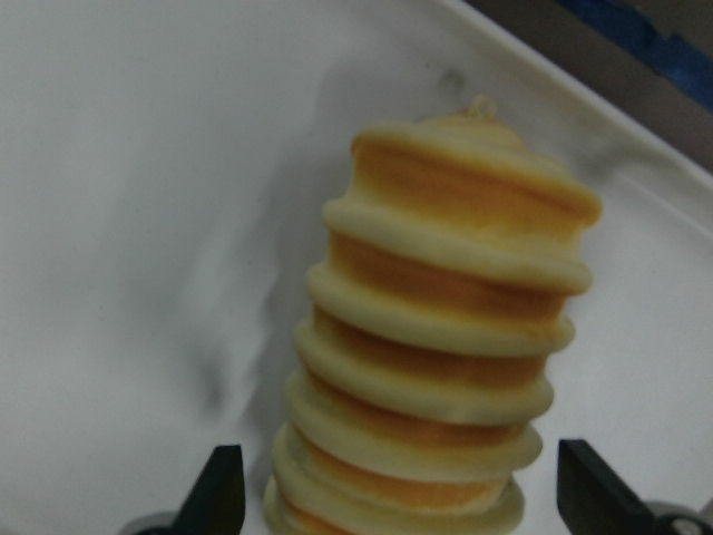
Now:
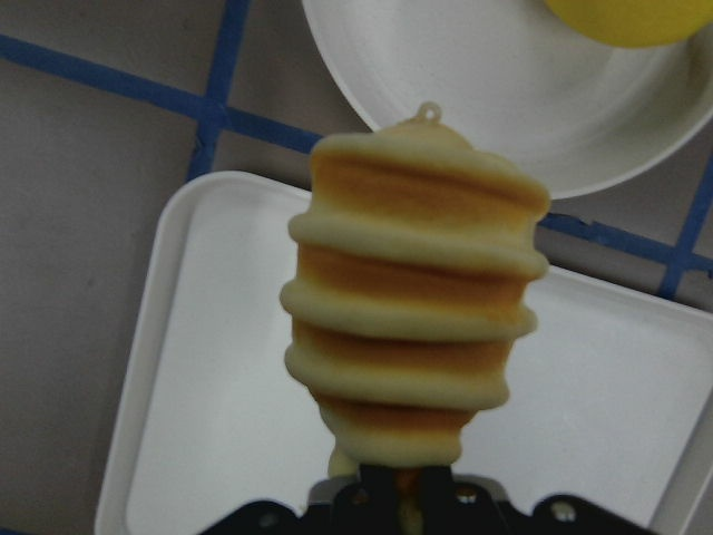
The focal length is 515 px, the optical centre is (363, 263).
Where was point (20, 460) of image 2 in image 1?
out of view
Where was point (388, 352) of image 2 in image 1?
moved
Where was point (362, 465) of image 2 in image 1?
on the gripper
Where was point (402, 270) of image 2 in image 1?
moved
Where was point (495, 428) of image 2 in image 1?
hidden
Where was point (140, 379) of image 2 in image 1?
out of view
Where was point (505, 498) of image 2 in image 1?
on the gripper
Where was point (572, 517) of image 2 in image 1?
on the gripper
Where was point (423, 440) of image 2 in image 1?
moved
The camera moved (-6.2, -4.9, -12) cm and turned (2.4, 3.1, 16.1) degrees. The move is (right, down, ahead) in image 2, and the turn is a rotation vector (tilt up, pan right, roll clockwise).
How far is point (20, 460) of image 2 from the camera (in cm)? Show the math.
Match in image 1: out of view, so can't triangulate
Depth ~ 25.9 cm
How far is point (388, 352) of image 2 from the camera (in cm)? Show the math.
Match in image 1: it moved, so can't triangulate
Depth ~ 11.3 cm
